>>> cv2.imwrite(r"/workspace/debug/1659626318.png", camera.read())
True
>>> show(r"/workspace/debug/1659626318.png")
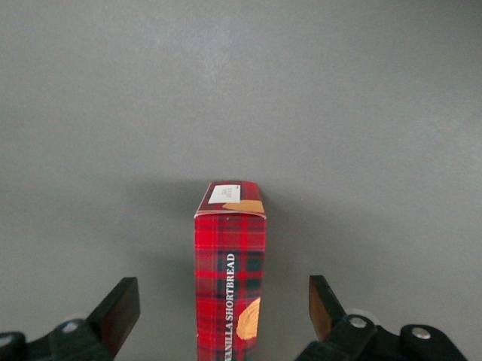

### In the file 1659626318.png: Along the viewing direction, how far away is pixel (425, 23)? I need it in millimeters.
Pixel (425, 23) has a depth from the camera of 247 mm.

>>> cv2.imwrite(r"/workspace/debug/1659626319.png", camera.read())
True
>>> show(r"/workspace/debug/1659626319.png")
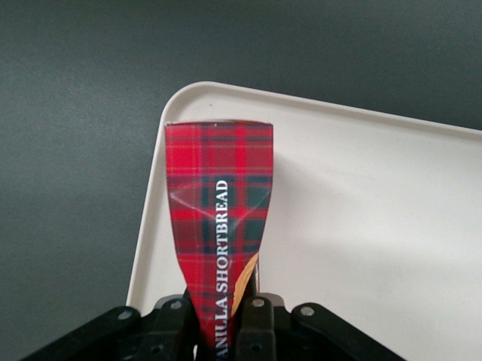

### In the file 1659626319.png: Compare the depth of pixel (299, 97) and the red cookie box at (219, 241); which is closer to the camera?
For pixel (299, 97) versus the red cookie box at (219, 241), closer to the camera is the red cookie box at (219, 241).

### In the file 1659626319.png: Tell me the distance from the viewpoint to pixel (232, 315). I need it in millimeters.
The depth of pixel (232, 315) is 110 mm.

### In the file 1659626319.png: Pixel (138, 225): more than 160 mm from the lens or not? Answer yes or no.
yes

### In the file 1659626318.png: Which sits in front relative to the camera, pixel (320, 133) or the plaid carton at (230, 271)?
Depth-wise, of pixel (320, 133) and the plaid carton at (230, 271), the nearer is the plaid carton at (230, 271).

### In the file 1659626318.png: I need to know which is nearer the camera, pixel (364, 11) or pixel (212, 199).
Pixel (364, 11) and pixel (212, 199) differ in depth, and the closer of them is pixel (212, 199).

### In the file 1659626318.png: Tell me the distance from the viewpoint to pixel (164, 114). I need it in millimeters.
Measured from the camera, pixel (164, 114) is 254 mm away.

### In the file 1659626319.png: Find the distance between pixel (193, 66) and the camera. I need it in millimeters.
The z-distance from the camera to pixel (193, 66) is 232 mm.

